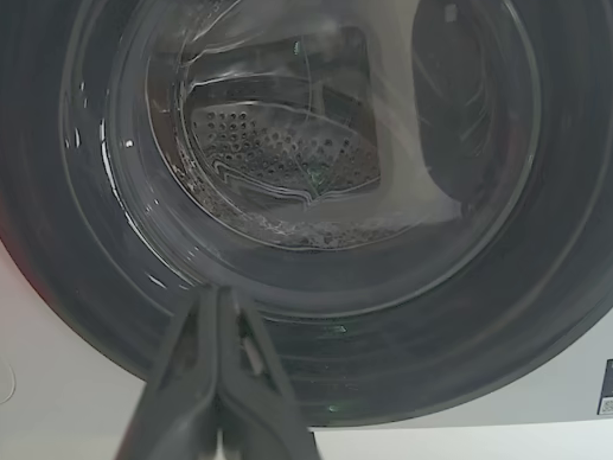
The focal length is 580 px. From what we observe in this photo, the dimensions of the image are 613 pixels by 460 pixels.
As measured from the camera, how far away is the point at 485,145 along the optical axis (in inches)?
15.49

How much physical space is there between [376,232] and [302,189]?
0.203ft

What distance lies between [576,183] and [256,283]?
224 millimetres

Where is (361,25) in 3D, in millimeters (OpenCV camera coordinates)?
(33, -127, 374)

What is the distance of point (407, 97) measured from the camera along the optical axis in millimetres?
394

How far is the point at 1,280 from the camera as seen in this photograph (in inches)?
15.84

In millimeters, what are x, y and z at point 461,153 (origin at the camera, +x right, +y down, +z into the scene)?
(100, -49, 403)

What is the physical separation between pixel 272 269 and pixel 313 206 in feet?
0.20

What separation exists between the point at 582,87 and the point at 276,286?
238 millimetres

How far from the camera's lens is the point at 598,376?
46.8 centimetres

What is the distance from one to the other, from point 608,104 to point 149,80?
27.2cm

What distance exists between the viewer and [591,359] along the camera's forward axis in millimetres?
458

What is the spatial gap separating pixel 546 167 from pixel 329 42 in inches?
6.01

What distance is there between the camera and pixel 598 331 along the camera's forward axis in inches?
17.52

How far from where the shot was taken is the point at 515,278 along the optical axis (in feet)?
1.32

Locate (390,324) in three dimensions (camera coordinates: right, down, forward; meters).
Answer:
(0.060, 0.070, 0.435)

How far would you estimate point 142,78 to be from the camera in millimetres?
381

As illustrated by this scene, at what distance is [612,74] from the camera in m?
0.34
